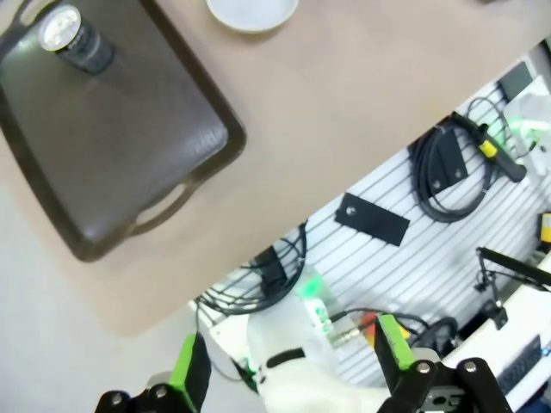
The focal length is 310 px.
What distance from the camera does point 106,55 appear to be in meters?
0.32

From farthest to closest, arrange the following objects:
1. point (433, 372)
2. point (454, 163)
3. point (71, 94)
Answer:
point (454, 163)
point (71, 94)
point (433, 372)

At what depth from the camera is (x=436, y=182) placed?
1.792 feet

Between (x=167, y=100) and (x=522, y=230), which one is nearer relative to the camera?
(x=167, y=100)

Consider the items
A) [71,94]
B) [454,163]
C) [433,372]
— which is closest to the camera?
[433,372]

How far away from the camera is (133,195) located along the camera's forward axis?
0.37m

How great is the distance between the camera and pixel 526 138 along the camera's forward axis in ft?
1.77

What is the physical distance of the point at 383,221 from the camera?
1.845 feet

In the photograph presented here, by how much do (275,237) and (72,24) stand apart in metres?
0.36

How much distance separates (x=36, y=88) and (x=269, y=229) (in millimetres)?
379

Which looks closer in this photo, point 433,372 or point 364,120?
point 433,372

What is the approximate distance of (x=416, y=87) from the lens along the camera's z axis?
422 mm

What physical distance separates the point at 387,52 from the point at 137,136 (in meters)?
0.38

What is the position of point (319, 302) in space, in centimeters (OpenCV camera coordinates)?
(10.4, 18.2, 61.3)

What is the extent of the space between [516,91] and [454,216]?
340 mm

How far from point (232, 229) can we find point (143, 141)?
0.16 meters

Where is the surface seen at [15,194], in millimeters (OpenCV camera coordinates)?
(-348, -25, 328)

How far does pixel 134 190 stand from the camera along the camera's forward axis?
1.205ft

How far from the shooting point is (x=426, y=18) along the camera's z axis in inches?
15.56

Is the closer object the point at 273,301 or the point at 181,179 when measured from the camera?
the point at 181,179

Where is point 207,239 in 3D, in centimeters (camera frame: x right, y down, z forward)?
(-8.1, 3.5, 40.5)

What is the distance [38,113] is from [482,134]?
76.0 centimetres

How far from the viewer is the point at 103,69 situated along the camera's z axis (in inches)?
12.99
